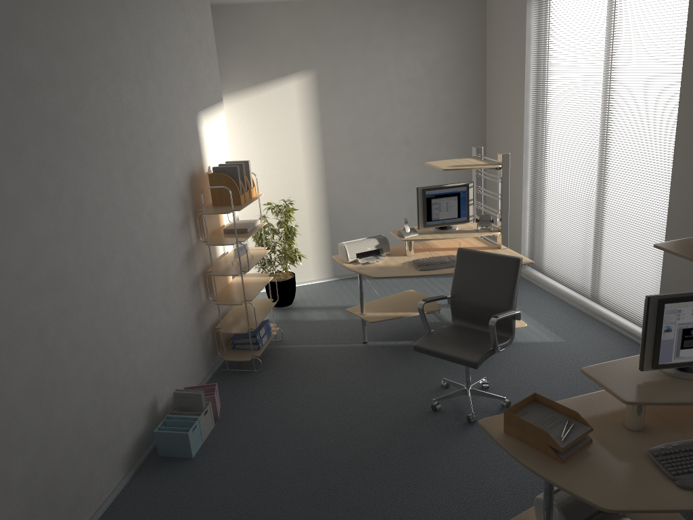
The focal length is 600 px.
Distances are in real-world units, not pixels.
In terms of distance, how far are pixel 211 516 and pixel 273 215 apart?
3441mm

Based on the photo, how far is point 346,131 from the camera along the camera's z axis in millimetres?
6501

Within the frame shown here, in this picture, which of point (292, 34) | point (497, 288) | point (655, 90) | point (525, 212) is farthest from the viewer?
point (525, 212)

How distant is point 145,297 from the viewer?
4026 mm

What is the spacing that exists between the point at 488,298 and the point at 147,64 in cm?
284

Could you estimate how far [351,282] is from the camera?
269 inches

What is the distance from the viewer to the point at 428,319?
5724 millimetres

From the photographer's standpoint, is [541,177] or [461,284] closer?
[461,284]

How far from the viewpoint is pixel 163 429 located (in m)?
3.98

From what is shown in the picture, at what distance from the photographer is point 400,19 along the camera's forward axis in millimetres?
6315

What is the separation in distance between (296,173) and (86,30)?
10.6ft

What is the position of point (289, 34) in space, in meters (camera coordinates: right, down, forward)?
(-0.57, -2.27, 6.06)

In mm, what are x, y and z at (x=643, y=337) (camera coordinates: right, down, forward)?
(1361, 355, 2753)

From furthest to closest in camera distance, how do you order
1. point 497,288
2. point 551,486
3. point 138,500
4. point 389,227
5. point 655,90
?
point 389,227
point 655,90
point 497,288
point 138,500
point 551,486

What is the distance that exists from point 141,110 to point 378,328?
9.36 ft

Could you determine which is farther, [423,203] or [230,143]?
[230,143]

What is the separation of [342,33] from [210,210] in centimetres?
271

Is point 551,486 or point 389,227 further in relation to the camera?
point 389,227

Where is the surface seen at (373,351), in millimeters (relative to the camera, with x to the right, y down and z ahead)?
(232, 788, 5197)

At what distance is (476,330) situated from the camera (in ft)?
14.2

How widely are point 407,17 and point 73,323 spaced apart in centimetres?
470

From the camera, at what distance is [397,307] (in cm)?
535

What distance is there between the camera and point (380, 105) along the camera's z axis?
21.4ft
